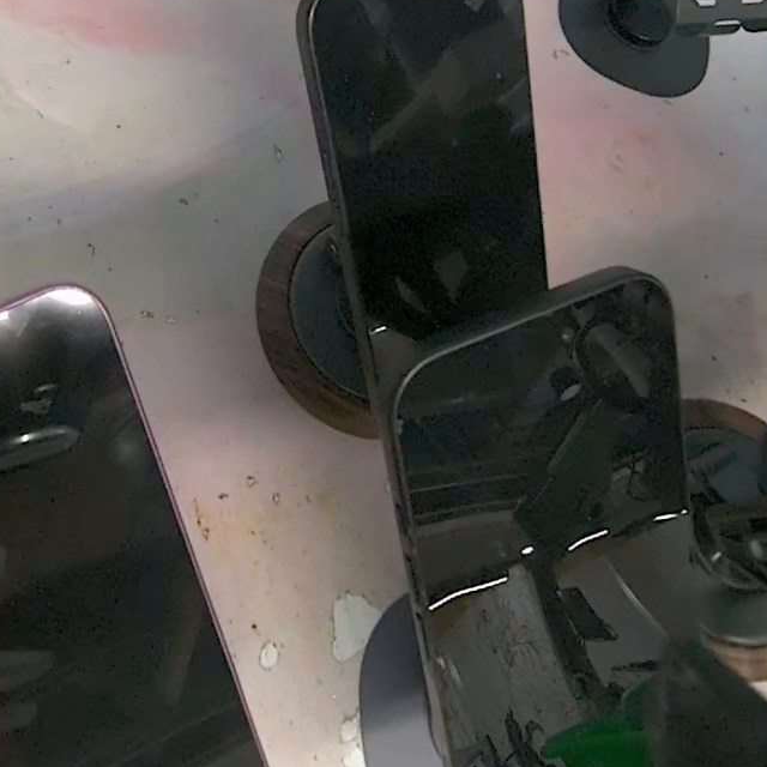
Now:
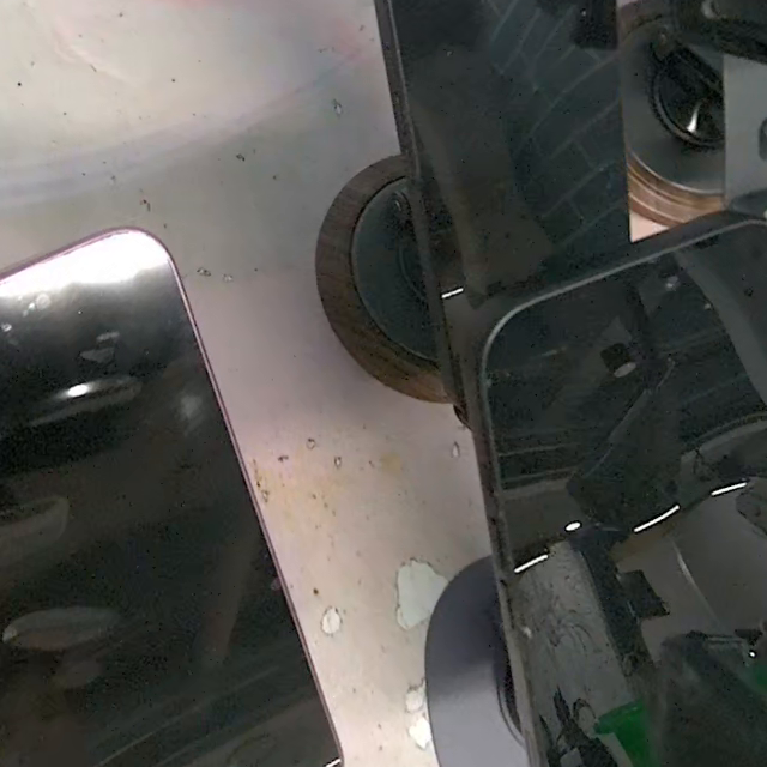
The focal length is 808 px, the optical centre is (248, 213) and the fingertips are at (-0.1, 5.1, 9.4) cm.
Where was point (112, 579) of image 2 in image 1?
[49, 623]
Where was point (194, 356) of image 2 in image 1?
[129, 405]
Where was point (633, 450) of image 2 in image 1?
[571, 470]
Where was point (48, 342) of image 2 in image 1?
out of view
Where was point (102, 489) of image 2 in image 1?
[41, 535]
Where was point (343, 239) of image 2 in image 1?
[282, 281]
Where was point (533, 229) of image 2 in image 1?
[452, 280]
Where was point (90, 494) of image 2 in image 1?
[29, 540]
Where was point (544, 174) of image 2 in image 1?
[463, 229]
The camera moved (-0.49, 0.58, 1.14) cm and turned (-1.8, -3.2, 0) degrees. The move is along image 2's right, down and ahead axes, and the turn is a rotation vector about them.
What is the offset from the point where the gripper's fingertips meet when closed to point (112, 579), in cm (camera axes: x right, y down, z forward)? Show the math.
In image 1: (49, 623)
Lens distortion: small
With the camera's turn undone = (49, 623) rotated by (1.8, 3.2, 0) degrees = (99, 587)
Shift in x = 99 − 112 = -13 px
Pixels from centre = 99 − 248 = -149 px
Depth = (focal length × move right − pixels from centre × move ahead) ÷ shift = (808 × (-0.49) − (-149) × 1.14) ÷ (-13) = (-395.92 − (-169.86)) ÷ (-13) = -226.06 ÷ (-13) = 17.4 cm
Right of the camera ≈ -2.9 cm
Down from the camera ≈ 7.3 cm
From the fingertips = (right, down, depth) − fingertips = (-2.9, 7.3, 17.4) − (-0.1, 5.1, 9.4) = (-2.8, 2.2, 8.0) cm
Between the fingers? no
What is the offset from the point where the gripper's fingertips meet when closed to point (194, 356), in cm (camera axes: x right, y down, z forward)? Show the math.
In image 1: (129, 405)
Lens distortion: small, but non-square pixels can throw off triangulation
Depth ≈ 17.5 cm
Right of the camera ≈ -1.2 cm
Down from the camera ≈ 2.9 cm
From the fingertips = (right, down, depth) − fingertips = (-1.2, 2.9, 17.5) − (-0.1, 5.1, 9.4) = (-1.1, -2.2, 8.1) cm
Between the fingers? no
